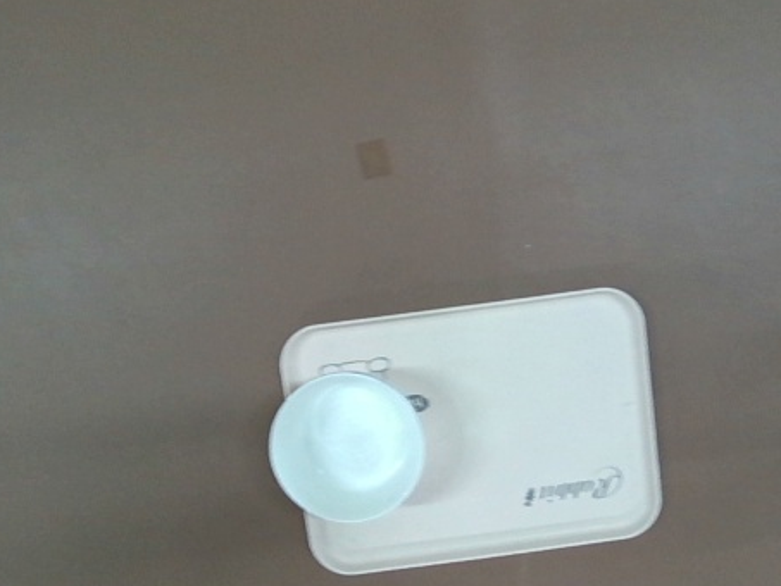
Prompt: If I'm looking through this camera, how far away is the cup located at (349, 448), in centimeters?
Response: Maybe 56cm.

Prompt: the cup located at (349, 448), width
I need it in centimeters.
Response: The cup located at (349, 448): about 12cm.

